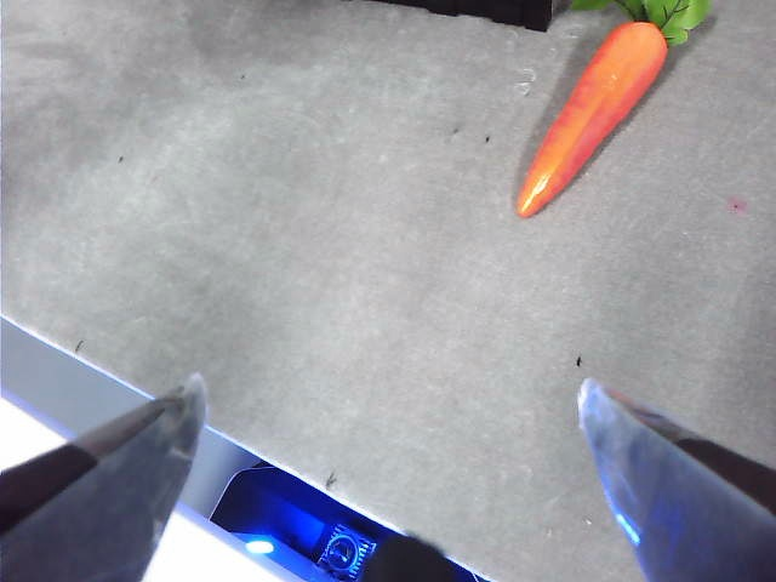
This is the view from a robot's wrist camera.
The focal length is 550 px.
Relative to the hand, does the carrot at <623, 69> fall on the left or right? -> right
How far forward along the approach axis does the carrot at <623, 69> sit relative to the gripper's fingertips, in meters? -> 0.248 meters
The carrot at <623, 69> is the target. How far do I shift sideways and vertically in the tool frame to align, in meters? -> 0.140 meters to the right, 0.076 meters up
